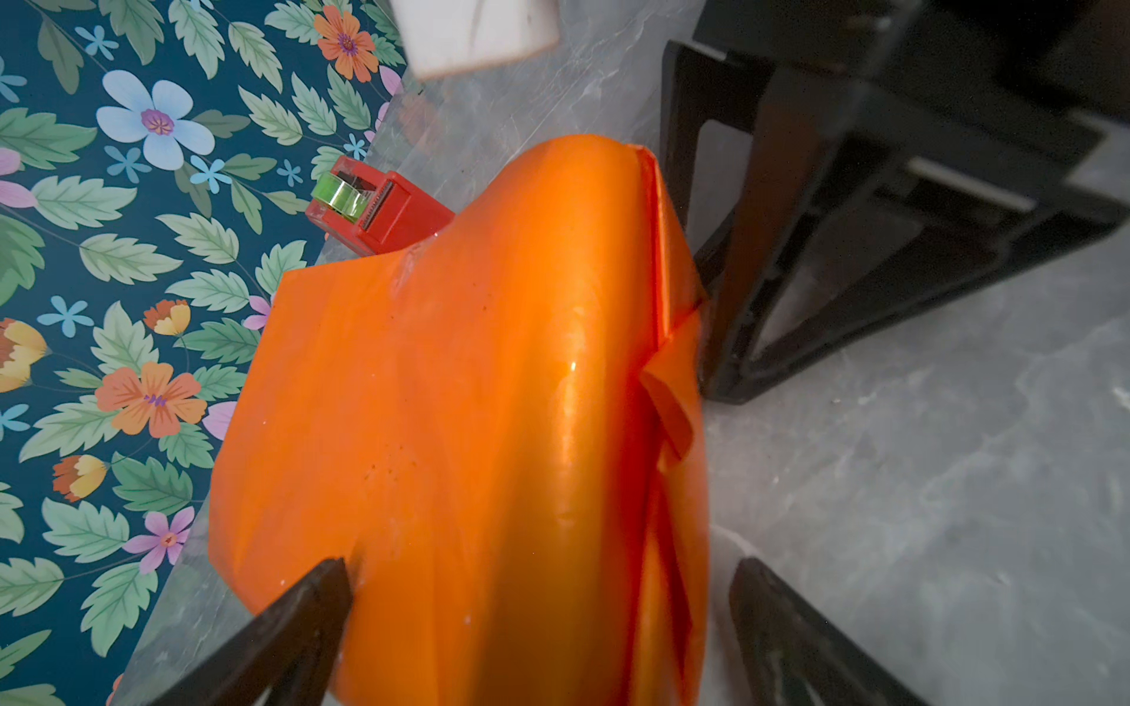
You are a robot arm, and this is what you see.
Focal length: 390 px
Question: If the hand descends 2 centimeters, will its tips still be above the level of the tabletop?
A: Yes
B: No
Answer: A

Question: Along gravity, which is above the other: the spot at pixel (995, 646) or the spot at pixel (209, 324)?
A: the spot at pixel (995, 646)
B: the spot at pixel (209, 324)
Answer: B

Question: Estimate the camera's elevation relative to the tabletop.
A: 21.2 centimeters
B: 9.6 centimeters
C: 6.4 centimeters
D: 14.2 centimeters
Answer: D

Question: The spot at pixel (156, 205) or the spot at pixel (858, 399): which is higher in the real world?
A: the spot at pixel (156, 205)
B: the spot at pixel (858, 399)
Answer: A

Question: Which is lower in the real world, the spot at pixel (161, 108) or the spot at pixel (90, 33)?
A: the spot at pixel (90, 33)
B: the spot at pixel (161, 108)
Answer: B

